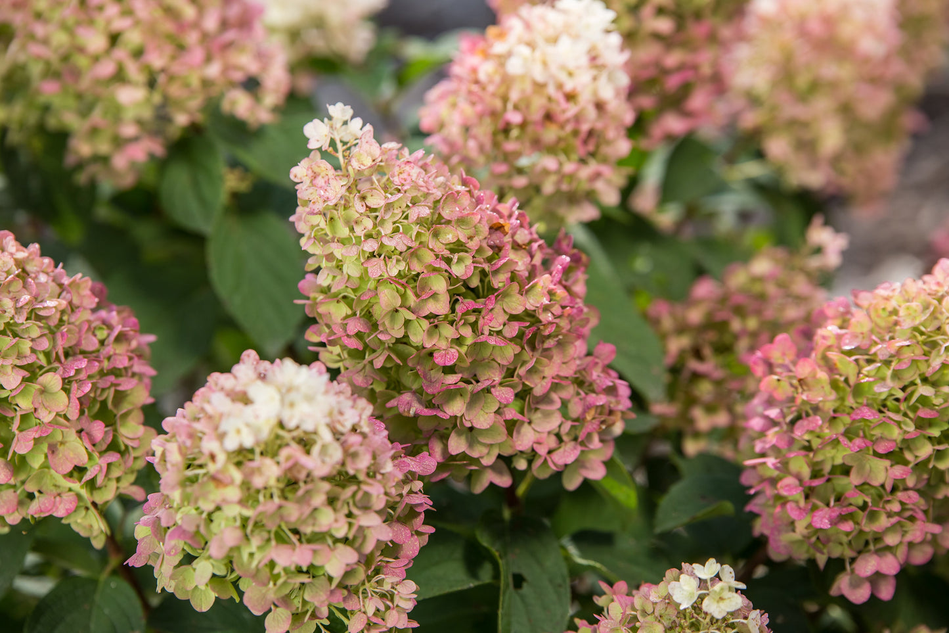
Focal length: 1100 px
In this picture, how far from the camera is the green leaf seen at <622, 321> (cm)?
43.1
